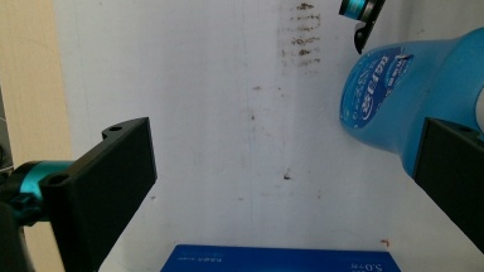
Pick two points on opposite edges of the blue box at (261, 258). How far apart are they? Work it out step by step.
Physical size ≈ 24.2 cm
Endpoints: (169, 258), (391, 258)
Apparent size = 391 − 169 = 222 px
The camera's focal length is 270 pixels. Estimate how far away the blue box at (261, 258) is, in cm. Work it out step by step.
Distance from the camera = focal length × physical size / apparent size = 270 × 24.2 / 222 = 29.4 cm
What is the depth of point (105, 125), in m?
0.305
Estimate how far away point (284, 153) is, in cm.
29.9
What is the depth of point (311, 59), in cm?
28.3
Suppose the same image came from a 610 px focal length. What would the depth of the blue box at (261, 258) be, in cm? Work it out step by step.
Distance from the camera = focal length × physical size / apparent size = 610 × 24.2 / 222 = 66.5 cm
